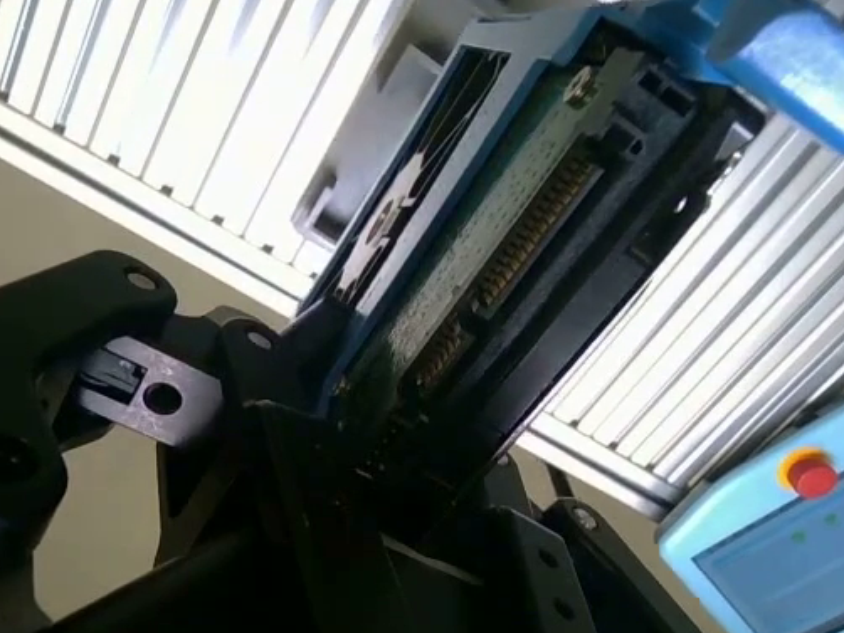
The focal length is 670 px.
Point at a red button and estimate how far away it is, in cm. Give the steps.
Location: (811, 476)
Edge pixels: (796, 461), (827, 492)
Size in pixels = √((827 - 796)² + (492 - 461)²) = 44 px
Real size ≈ 3.0 cm
Distance = focal length · real size / size in pixels = 670 · 3.0 / 44 = 45.7 cm
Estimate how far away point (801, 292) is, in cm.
46.5
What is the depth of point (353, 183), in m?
0.440
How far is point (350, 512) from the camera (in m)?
0.086
